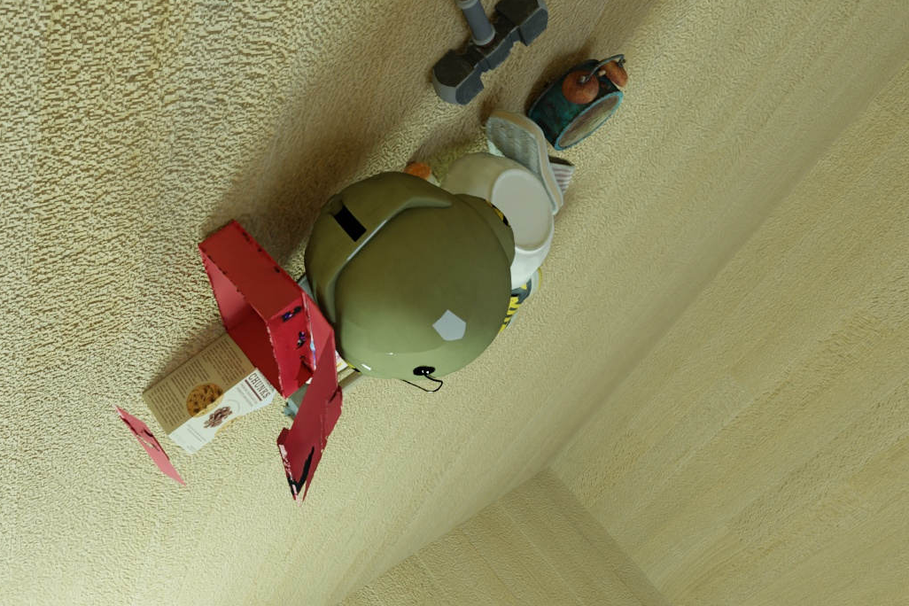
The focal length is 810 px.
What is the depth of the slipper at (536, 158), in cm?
112.9
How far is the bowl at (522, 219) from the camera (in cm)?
105.4
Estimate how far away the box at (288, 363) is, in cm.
89.0
